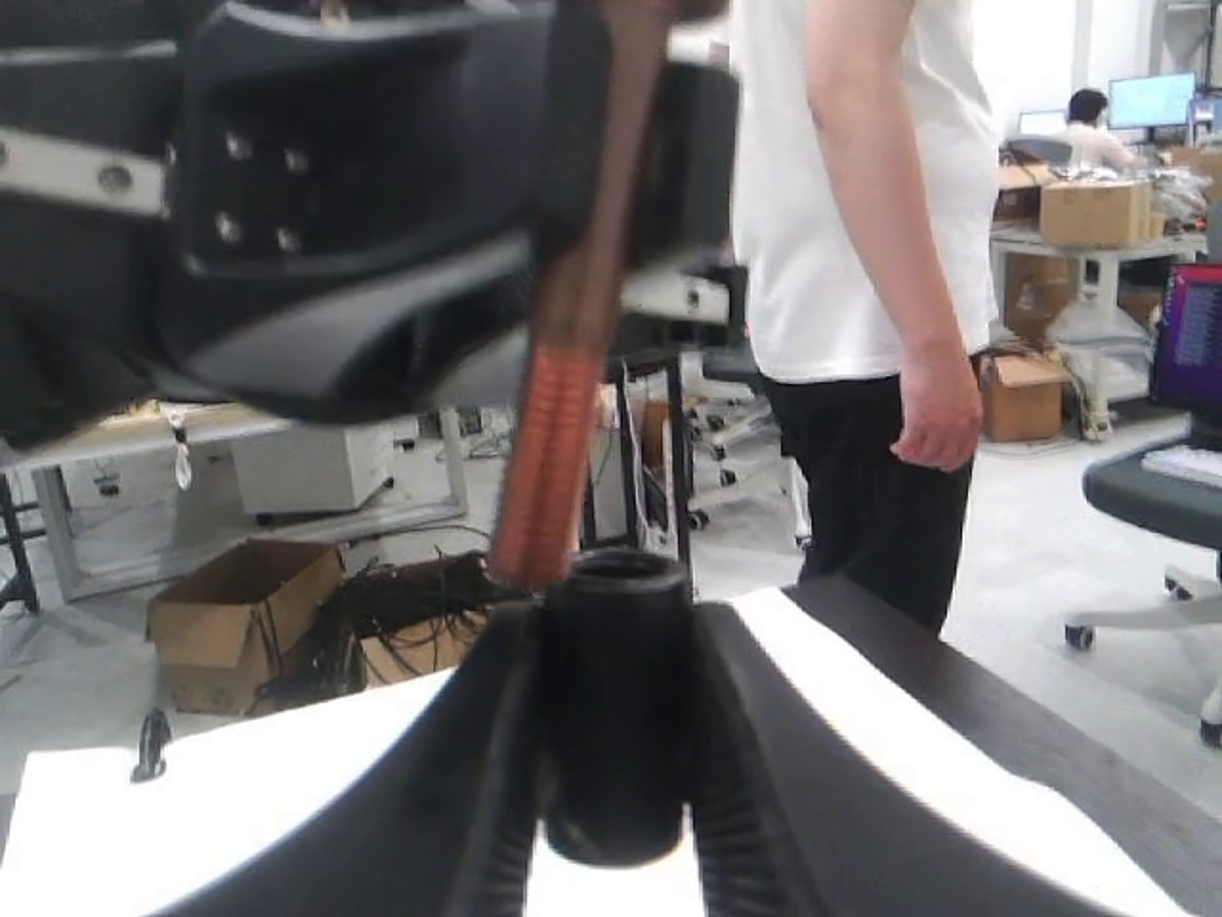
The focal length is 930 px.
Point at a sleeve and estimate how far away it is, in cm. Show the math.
Position in the image: (615, 652)
Edges: (618, 549), (618, 866)
Span in pixels = 866 − 549 = 317 px
Real span ≈ 3.5 cm
Depth = focal length × real span ÷ span in pixels = 930 × 3.5 ÷ 317 = 10.3 cm
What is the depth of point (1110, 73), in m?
4.688
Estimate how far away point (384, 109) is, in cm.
10.8
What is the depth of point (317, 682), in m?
1.884
